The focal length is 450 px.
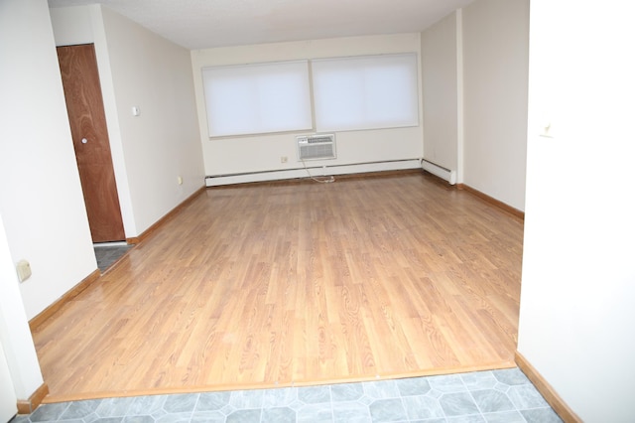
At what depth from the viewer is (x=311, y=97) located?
7.49 metres

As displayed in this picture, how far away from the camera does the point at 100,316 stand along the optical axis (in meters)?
2.94

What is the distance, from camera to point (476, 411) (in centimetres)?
183

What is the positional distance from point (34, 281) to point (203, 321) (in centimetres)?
113

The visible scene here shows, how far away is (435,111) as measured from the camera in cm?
697

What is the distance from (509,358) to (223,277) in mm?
2113

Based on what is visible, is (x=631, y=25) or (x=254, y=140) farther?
(x=254, y=140)

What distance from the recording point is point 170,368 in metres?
2.27

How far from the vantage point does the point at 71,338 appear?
267cm

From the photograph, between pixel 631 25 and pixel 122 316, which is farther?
pixel 122 316

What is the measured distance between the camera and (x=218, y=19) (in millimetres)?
5070

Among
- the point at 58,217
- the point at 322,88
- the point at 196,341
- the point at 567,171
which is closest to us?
the point at 567,171

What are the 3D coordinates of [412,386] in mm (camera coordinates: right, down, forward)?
(424, 783, 2016)

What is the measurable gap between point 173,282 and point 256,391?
165cm

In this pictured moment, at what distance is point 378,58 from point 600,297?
6538mm

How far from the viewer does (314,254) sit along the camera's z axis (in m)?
3.86

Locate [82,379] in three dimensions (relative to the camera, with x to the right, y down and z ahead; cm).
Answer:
(-116, 83, 223)

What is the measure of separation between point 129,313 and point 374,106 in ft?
18.6

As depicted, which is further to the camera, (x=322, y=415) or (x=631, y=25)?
(x=322, y=415)

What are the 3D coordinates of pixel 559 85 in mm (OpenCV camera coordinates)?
(892, -463, 1664)

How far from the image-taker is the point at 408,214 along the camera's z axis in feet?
16.4

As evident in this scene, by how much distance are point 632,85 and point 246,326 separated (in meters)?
2.18

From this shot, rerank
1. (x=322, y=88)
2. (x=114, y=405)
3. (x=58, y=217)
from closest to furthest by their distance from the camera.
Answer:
(x=114, y=405) → (x=58, y=217) → (x=322, y=88)
